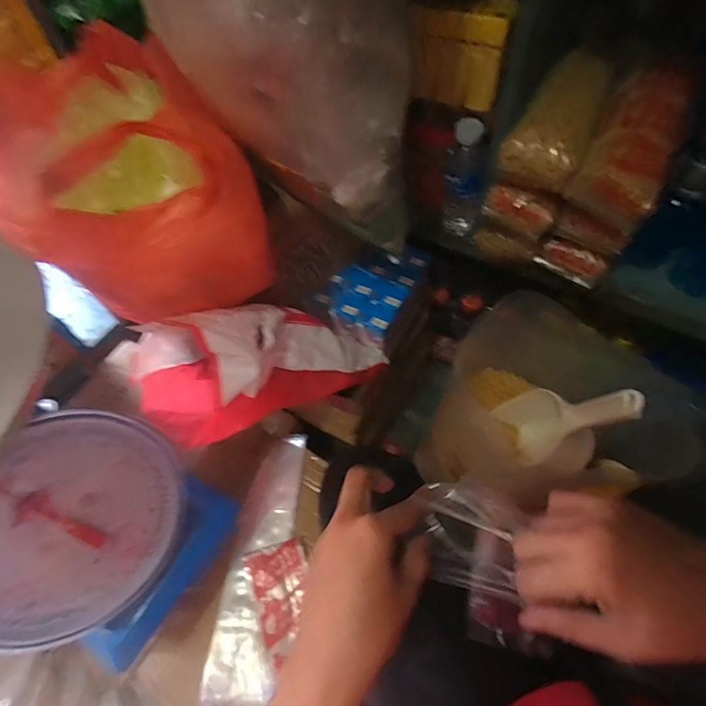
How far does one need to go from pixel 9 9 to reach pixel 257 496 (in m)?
0.64

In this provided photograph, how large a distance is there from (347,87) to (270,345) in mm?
263

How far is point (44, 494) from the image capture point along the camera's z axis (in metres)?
0.40

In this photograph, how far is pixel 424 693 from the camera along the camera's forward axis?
1.601 feet

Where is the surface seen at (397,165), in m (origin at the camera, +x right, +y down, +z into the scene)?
(0.045, -0.192, 0.430)

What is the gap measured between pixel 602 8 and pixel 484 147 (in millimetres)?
193

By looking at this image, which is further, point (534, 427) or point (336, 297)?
point (336, 297)

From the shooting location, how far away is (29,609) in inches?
15.09

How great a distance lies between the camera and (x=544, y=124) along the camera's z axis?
46.1 cm

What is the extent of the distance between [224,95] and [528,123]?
0.33 metres

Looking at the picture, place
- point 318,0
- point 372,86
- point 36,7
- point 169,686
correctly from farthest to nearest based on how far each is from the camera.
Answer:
point 169,686, point 36,7, point 372,86, point 318,0

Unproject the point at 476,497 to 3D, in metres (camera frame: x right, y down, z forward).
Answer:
(0.095, 0.112, 0.324)

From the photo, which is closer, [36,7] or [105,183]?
[105,183]

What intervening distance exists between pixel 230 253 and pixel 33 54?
1.174ft

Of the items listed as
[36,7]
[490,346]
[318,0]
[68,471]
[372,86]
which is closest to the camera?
[318,0]

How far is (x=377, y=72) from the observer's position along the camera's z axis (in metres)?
0.35

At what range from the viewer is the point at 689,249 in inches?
21.36

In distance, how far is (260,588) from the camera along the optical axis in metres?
0.57

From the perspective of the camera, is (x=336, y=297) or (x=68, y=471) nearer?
(x=68, y=471)

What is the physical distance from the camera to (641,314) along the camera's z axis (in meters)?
0.59

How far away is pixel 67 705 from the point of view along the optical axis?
0.56 m

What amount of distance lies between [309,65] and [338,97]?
0.04 metres

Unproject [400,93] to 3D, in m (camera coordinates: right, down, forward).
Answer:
(0.043, -0.236, 0.381)
